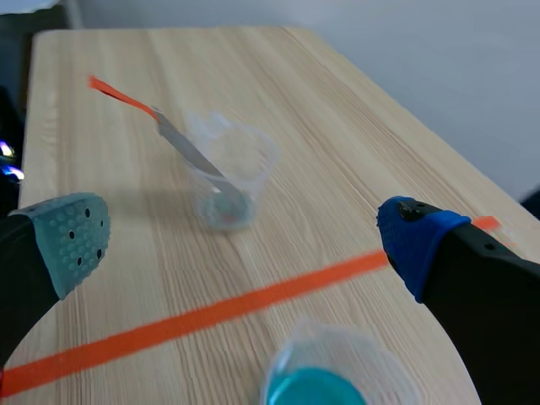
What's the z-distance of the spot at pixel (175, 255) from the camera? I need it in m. About 0.330 m
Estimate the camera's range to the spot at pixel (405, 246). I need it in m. About 0.094 m
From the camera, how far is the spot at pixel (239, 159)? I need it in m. About 0.445 m
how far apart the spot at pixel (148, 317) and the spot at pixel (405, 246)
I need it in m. About 0.256 m
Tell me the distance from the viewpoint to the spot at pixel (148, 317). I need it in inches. About 11.2 in
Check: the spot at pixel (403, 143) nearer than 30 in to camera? Yes
